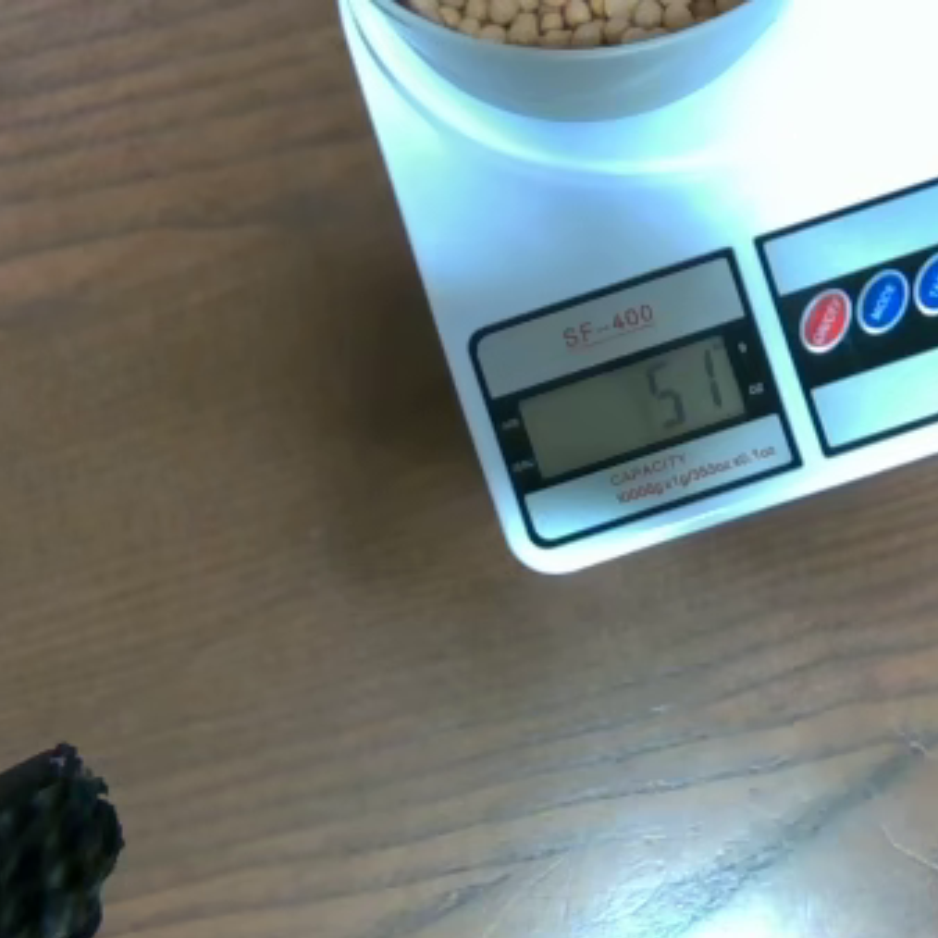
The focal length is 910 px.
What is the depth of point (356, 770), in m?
0.230
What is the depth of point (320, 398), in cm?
24.2
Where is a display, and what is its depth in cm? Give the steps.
Pixel: (653, 401)
Opposite edges: (531, 439), (732, 375)
Size in pixels = √((732 - 531)² + (439 - 375)²) = 211 px
Real size ≈ 5.1 cm
Distance from the camera = focal length · real size / size in pixels = 910 · 5.1 / 211 = 22.0 cm
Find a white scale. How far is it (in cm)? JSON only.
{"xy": [759, 281], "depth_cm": 21.6}
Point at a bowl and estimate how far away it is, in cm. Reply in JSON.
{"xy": [567, 84], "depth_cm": 18.4}
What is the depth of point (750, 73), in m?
0.204
